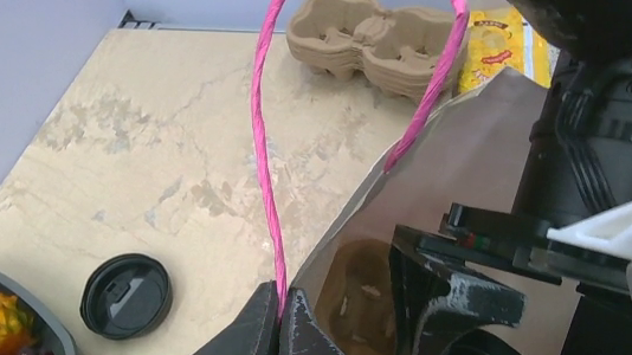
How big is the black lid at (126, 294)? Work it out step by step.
Actual size ≈ 8.9 cm
Endpoints: (126, 255), (126, 337)
Apparent size = 337 − 255 = 82 px
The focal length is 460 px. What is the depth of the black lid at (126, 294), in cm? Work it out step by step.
Depth = focal length × actual size ÷ apparent size = 460 × 8.9 ÷ 82 = 49.9 cm
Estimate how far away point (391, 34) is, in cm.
53.6
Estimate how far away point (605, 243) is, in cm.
11.9
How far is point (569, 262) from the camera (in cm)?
13.8
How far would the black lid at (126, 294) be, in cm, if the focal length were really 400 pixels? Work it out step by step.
Depth = focal length × actual size ÷ apparent size = 400 × 8.9 ÷ 82 = 43.4 cm
